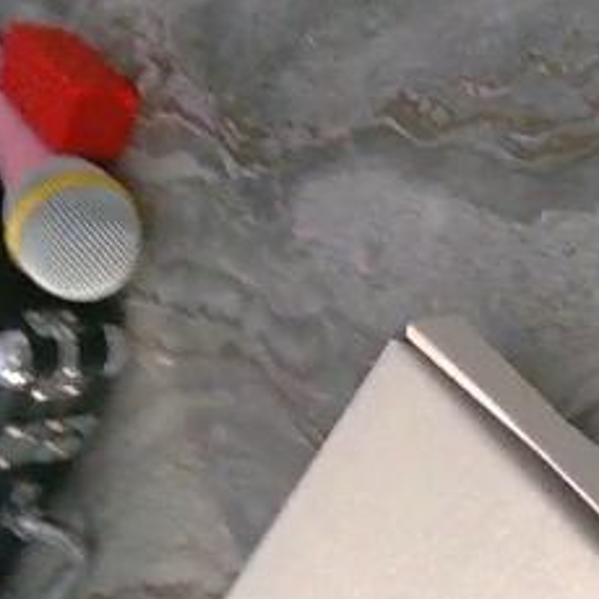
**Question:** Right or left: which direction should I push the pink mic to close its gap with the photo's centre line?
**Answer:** Right.

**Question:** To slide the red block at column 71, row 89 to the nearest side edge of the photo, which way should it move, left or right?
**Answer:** Left.

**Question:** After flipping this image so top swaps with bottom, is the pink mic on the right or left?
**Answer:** Left.

